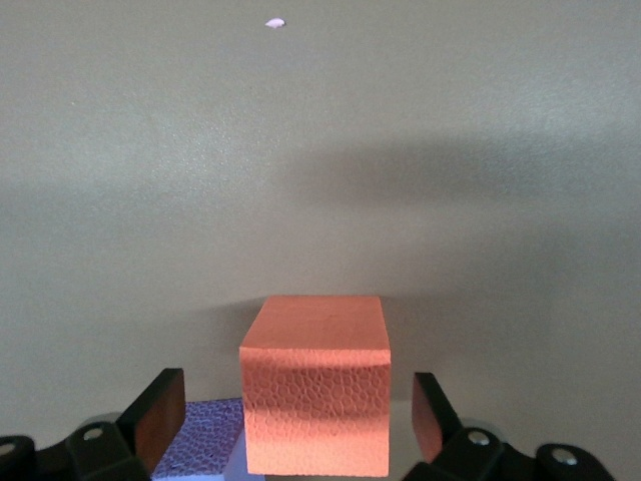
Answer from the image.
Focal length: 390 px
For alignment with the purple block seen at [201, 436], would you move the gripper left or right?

Left.

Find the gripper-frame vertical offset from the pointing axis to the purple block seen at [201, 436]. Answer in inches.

Down: 1.6 in.

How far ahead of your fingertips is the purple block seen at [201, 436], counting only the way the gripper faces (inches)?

1.3 in.

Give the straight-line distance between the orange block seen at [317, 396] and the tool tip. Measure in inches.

0.4 in.

